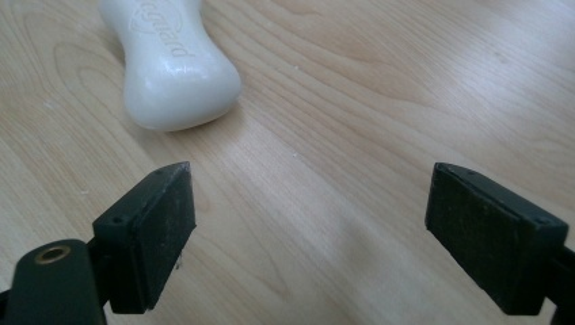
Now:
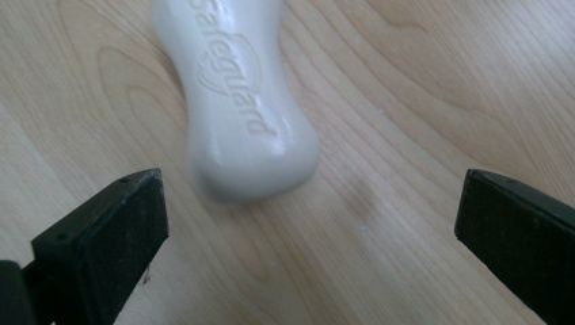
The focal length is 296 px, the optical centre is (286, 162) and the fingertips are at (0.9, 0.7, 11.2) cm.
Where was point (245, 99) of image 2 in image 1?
[169, 36]
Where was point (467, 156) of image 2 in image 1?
[376, 93]
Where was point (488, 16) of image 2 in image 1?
[367, 4]
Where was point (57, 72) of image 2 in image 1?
[16, 62]
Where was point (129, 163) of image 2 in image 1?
[75, 123]
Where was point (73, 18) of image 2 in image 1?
[36, 26]
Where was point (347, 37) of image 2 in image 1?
[261, 23]
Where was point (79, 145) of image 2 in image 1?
[29, 113]
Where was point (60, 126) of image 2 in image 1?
[13, 100]
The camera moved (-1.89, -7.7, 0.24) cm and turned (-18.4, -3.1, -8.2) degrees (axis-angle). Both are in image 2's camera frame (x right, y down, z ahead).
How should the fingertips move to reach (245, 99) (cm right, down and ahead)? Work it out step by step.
Same point in image 1: (169, 36)
Lens distortion: small
Corrected for the turn = (169, 36) rotated by (18.4, 3.1, 8.2) degrees = (193, -114)
Parallax in y = -114 − 99 = -213 px
Pixels from centre = -114 − 162 = -276 px
Depth = (focal length × move down − pixels from centre × move ahead) / parallax = (296 × (-7.7) − (-276) × 0.24) / (-213) = (-2279.2 − (-66.24)) / (-213) = -2212.96 / (-213) = 10.4 cm
Right of the camera = (x − centre x) × depth / focal length = (245 − 286) × 10.4 / 296 = -1.4 cm
Down from the camera = (y − centre y) × depth / focal length = (99 − 162) × 10.4 / 296 = -2.2 cm
Offset = (right, down, depth) − fingertips = (-1.4, -2.2, 10.4) − (0.9, 0.7, 11.2) = (-2.3, -2.9, -0.8) cm
Between the fingers? no
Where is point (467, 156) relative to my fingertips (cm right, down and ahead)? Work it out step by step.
Same point in image 1: (376, 93)
Lens distortion: small
Corrected for the turn = (376, 93) rotated by (18.4, 3.1, 8.2) degrees = (425, -4)
Parallax in y = -4 − 156 = -160 px
Pixels from centre = -4 − 162 = -166 px
Depth = (focal length × move down − pixels from centre × move ahead) / parallax = (296 × (-7.7) − (-166) × 0.24) / (-160) = (-2279.2 − (-39.84)) / (-160) = -2239.36 / (-160) = 14.0 cm
Right of the camera = (x − centre x) × depth / focal length = (467 − 286) × 14.0 / 296 = 8.6 cm
Down from the camera = (y − centre y) × depth / focal length = (156 − 162) × 14.0 / 296 = -0.3 cm
Offset = (right, down, depth) − fingertips = (8.6, -0.3, 14.0) − (0.9, 0.7, 11.2) = (7.7, -1.0, 2.8) cm
Between the fingers? no
